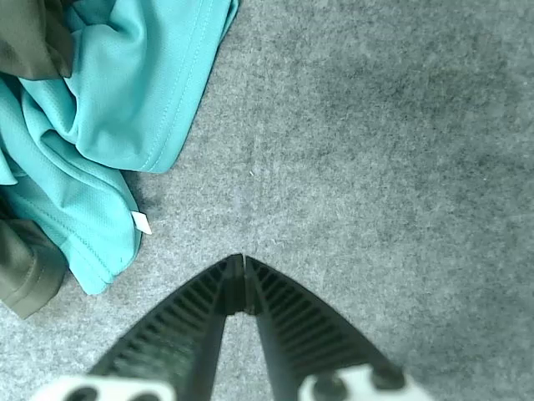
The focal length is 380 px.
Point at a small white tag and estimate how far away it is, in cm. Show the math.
Location: (140, 222)
Edge pixels: (138, 212), (145, 233)
Apparent size = sqrt((145 - 138)**2 + (233 - 212)**2) = 22 px
True size ~ 1.4 cm
Depth = focal length * true size / apparent size = 380 * 1.4 / 22 = 24.2 cm
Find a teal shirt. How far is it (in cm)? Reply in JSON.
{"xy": [99, 108], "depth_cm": 18.7}
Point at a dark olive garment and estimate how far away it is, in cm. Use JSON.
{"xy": [24, 32], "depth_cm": 15.5}
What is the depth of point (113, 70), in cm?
18.7
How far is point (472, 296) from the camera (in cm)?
23.5
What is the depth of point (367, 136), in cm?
21.7
